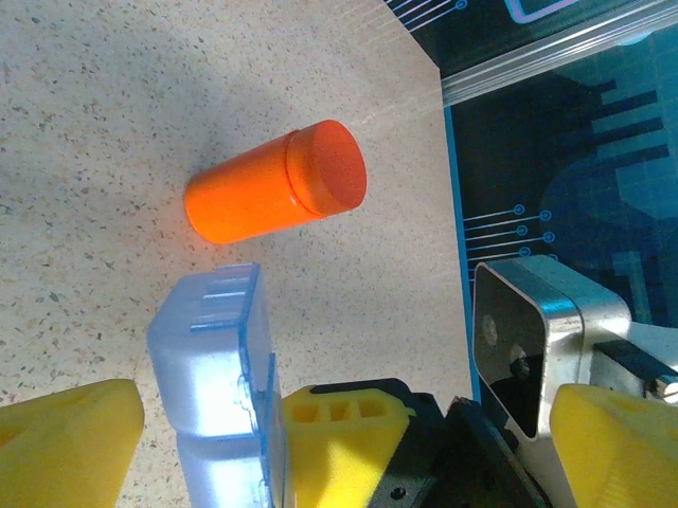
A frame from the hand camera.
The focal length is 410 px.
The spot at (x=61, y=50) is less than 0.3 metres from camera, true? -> yes
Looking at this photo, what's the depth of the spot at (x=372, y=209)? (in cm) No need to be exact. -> roughly 47 centimetres
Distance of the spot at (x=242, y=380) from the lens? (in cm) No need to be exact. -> roughly 8 centimetres
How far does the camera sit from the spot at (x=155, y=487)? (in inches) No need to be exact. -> roughly 9 inches
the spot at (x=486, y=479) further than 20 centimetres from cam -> no
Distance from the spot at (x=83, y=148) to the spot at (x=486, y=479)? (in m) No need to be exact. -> roughly 0.24 metres
